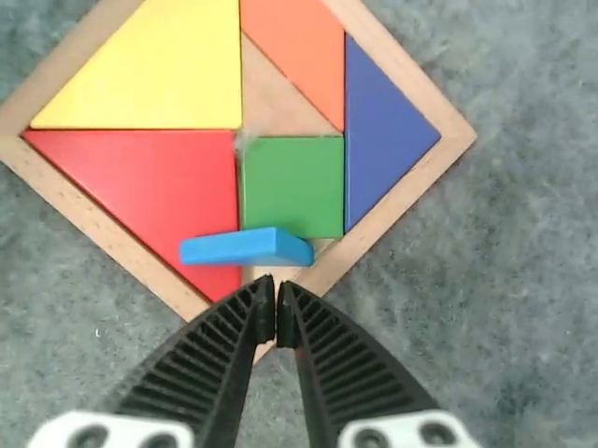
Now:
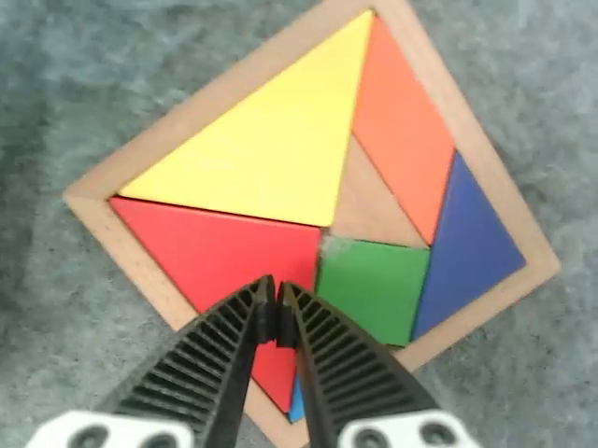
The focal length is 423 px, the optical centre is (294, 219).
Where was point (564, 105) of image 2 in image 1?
out of view
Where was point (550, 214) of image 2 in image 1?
[459, 89]
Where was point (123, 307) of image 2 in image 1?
[61, 247]
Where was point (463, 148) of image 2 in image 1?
[357, 35]
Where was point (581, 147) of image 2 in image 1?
[475, 17]
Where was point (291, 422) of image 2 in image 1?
hidden
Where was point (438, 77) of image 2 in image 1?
out of view
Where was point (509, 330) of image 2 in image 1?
[445, 212]
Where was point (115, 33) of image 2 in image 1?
out of view
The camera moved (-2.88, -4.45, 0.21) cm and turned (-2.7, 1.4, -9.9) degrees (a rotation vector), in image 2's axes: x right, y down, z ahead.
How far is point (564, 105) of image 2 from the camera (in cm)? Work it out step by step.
Match in image 1: out of view, so can't triangulate
Depth ≈ 15.4 cm
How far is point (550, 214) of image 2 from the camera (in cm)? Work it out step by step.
Match in image 1: (459, 89)
Lens distortion: small
With the camera's turn undone = (459, 89) rotated by (2.7, -1.4, 9.9) degrees = (471, 98)
Disparity in y = 98 - 214 = -116 px
Pixels from centre = 98 - 219 = -121 px
Depth = (focal length · move down - pixels from centre · move ahead) / disparity = (423 · (-4.45) - (-121) · 0.21) / (-116) = (-1882.35 - (-25.41)) / (-116) = -1856.94 / (-116) = 16.0 cm
